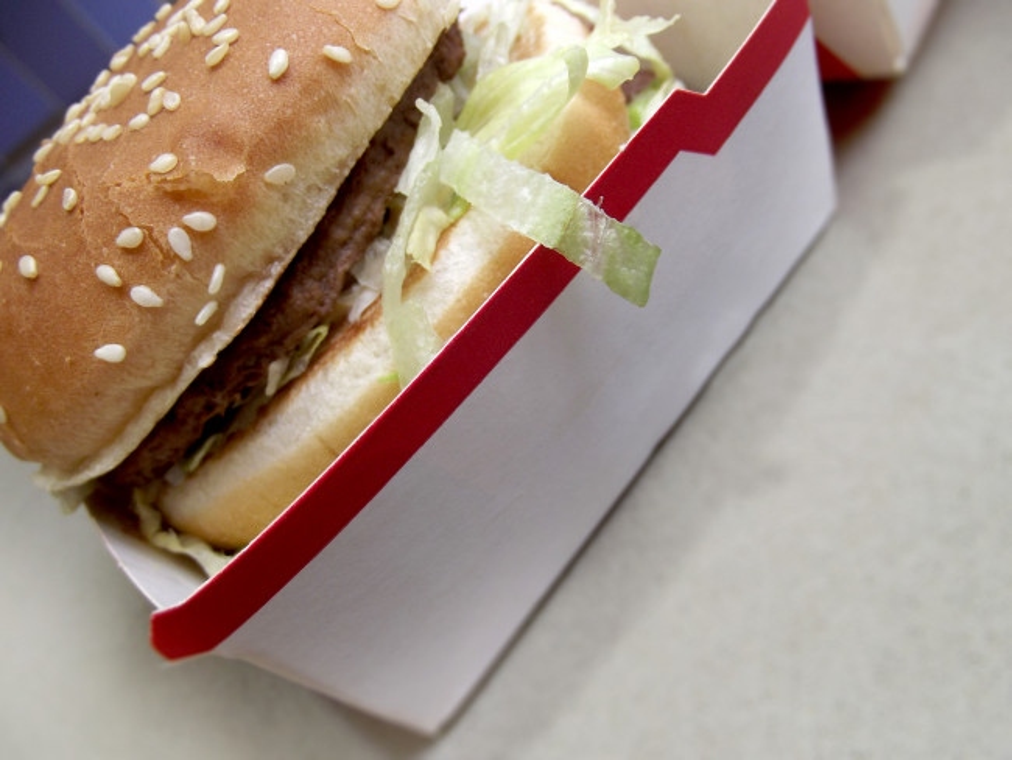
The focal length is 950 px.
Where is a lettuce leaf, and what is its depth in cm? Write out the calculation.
Location: (551, 217)
Edges: (446, 150), (651, 277)
Apparent span = √((651 − 446)² + (277 − 150)²) = 241 px
Real span ≈ 3.2 cm
Distance from the camera = focal length × real span ÷ apparent span = 950 × 3.2 ÷ 241 = 12.6 cm
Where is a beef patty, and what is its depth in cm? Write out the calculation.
Location: (298, 285)
Edges: (142, 485), (463, 42)
Apparent span = √((463 − 142)² + (485 − 42)²) = 547 px
Real span ≈ 8.1 cm
Distance from the camera = focal length × real span ÷ apparent span = 950 × 8.1 ÷ 547 = 14.1 cm
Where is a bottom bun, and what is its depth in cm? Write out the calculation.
Location: (366, 348)
Edges: (193, 534), (623, 100)
Apparent span = √((623 − 193)² + (534 − 100)²) = 611 px
Real span ≈ 8.9 cm
Distance from the camera = focal length × real span ÷ apparent span = 950 × 8.9 ÷ 611 = 13.8 cm
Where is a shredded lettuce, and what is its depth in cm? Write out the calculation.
Location: (394, 273)
Edges: (404, 387), (427, 164)
Apparent span = √((427 − 404)² + (387 − 164)²) = 224 px
Real span ≈ 3.1 cm
Distance from the camera = focal length × real span ÷ apparent span = 950 × 3.1 ÷ 224 = 13.1 cm
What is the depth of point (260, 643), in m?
0.132
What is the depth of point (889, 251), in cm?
17.8
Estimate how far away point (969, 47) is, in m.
0.192
